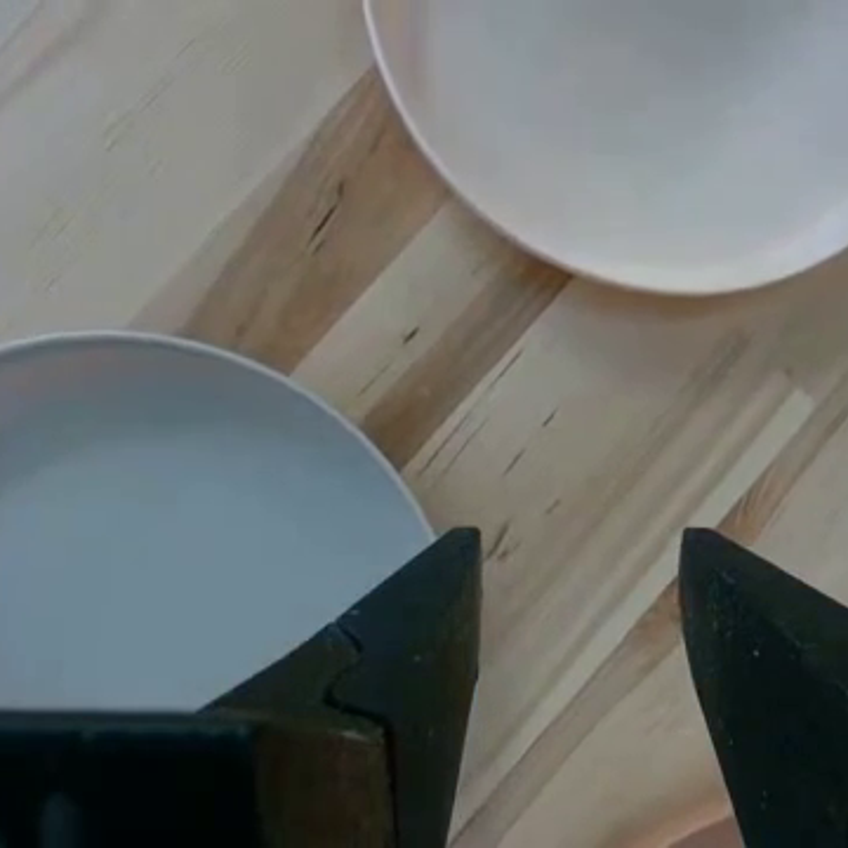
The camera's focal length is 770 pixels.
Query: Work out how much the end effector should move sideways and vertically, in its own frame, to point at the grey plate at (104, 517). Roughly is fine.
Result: Move the gripper 132 millimetres left and 44 millimetres down.
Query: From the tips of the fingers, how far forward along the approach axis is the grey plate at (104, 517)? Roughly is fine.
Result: 102 millimetres from the fingertips.
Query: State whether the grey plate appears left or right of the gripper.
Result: Left.
